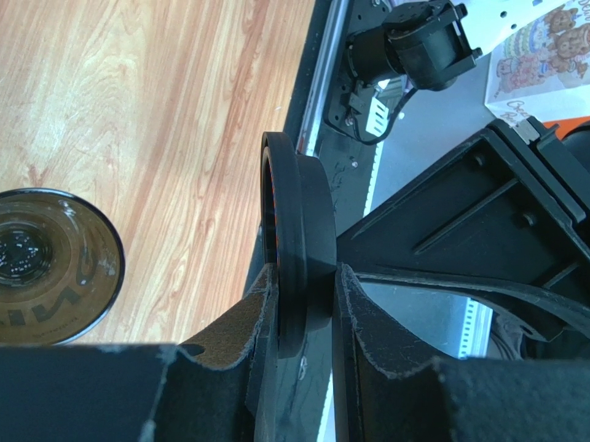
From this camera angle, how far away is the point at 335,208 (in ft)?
1.626

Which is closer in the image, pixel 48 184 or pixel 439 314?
pixel 48 184

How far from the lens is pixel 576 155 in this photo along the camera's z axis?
16.9 centimetres

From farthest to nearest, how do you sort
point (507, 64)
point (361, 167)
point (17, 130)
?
1. point (507, 64)
2. point (361, 167)
3. point (17, 130)

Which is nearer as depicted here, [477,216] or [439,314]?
[477,216]

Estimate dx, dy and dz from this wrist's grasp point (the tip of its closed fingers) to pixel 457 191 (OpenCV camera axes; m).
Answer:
(0.062, -0.033, 0.012)

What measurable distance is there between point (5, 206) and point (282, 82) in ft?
0.984

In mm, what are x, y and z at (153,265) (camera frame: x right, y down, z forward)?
(-124, 39, 354)

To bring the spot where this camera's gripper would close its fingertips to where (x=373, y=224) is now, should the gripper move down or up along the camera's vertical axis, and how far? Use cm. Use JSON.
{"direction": "up", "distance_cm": 1.9}

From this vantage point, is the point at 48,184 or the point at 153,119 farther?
the point at 153,119

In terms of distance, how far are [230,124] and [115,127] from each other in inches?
4.33

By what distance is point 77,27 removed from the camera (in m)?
0.310

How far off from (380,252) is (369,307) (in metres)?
0.069

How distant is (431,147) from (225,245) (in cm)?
40.5

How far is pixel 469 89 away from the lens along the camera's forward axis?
0.723 m

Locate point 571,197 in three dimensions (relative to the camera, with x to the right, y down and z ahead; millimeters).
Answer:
(106, -9, 148)

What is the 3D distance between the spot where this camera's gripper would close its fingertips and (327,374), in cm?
38.9

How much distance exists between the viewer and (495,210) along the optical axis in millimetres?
157

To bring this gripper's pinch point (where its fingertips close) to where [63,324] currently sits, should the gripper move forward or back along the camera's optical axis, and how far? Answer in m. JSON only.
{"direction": "forward", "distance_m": 0.092}

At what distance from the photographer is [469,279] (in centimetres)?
15.5

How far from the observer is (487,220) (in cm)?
15.8

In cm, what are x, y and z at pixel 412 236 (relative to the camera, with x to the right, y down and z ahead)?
(4.9, 0.7, 16.3)

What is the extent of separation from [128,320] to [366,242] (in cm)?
25.6

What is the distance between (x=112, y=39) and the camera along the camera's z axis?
32.7 centimetres

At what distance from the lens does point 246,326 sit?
0.086 metres

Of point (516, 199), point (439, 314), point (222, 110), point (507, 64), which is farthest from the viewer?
point (507, 64)

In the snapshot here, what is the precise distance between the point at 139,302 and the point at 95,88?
0.179 metres
